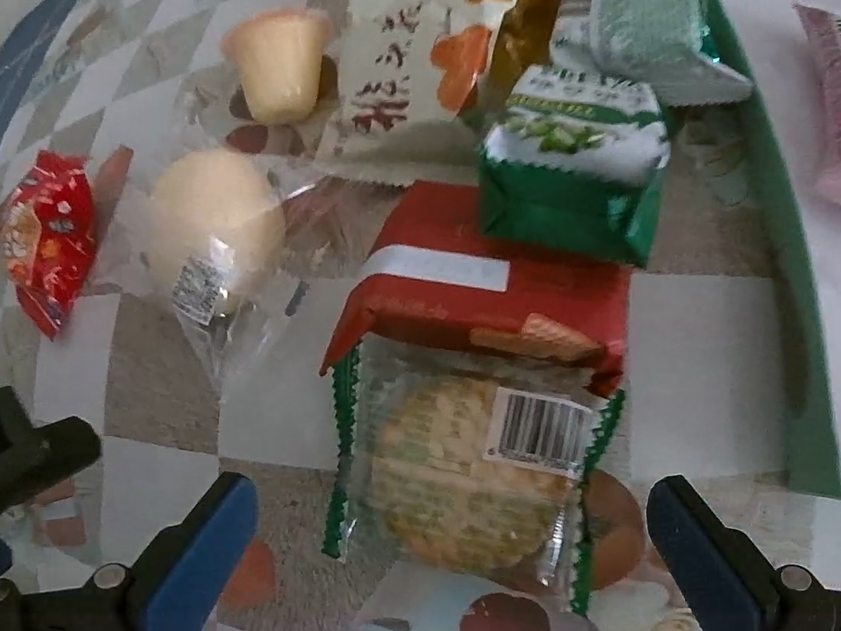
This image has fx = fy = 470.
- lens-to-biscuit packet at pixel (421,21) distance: 13 centimeters
